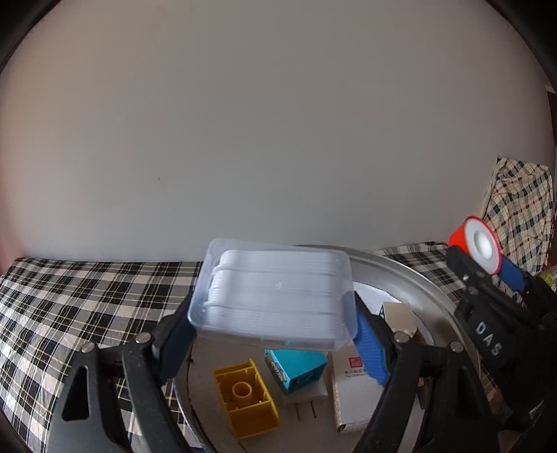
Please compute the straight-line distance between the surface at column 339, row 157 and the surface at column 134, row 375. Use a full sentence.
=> A string stretched from the surface at column 339, row 157 to the surface at column 134, row 375 would measure 13.2 inches.
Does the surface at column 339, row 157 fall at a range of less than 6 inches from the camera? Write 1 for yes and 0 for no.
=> 0
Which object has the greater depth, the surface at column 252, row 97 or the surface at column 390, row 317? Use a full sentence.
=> Comparing the surface at column 252, row 97 with the surface at column 390, row 317, the object at greater depth is the surface at column 252, row 97.
